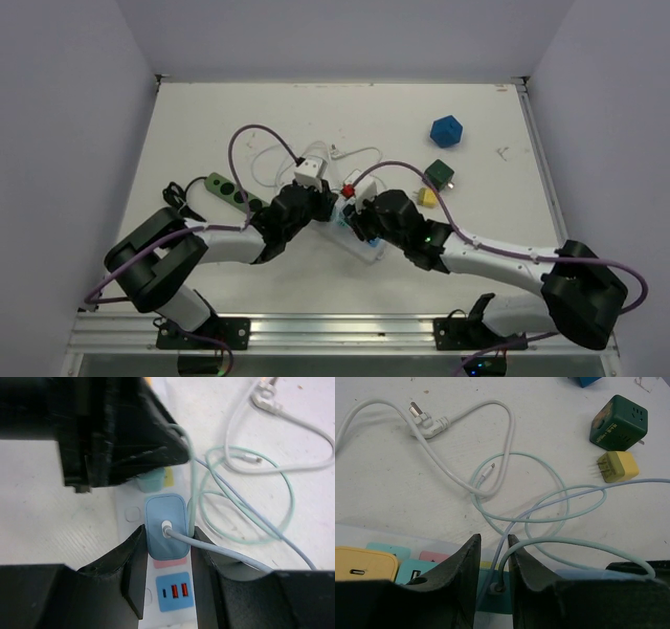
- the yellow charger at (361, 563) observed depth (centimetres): 14.3
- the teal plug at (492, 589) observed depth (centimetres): 14.6
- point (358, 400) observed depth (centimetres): 24.1
